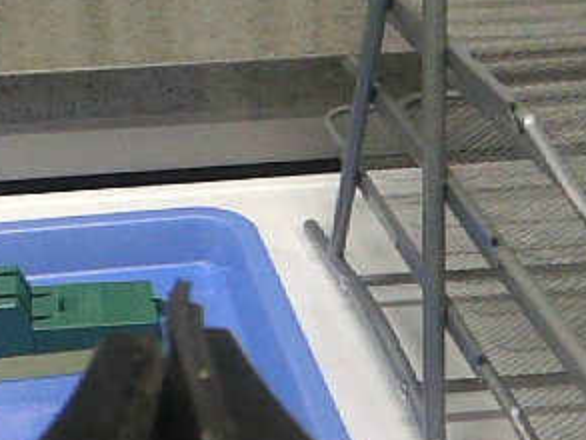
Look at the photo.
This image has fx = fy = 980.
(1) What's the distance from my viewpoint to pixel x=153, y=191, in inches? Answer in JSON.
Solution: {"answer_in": 27.7}
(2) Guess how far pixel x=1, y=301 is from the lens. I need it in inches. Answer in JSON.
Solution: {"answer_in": 19.4}
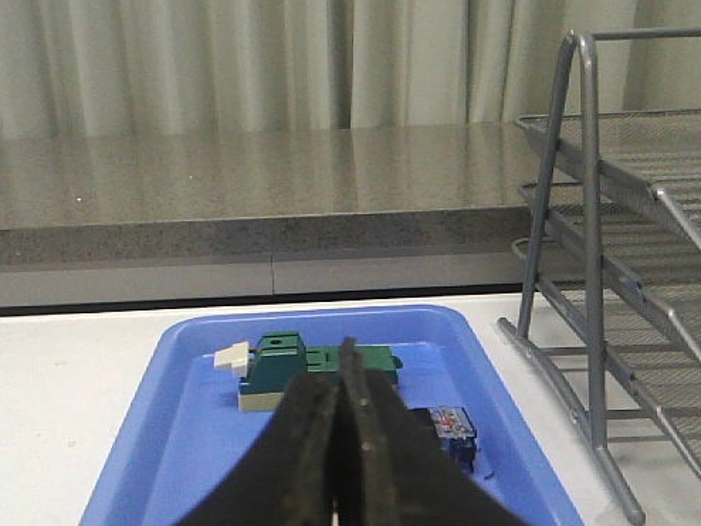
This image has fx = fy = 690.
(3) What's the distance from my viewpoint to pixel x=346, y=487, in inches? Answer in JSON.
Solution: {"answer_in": 3.9}
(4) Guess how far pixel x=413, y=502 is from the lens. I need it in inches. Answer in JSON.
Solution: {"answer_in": 2.9}
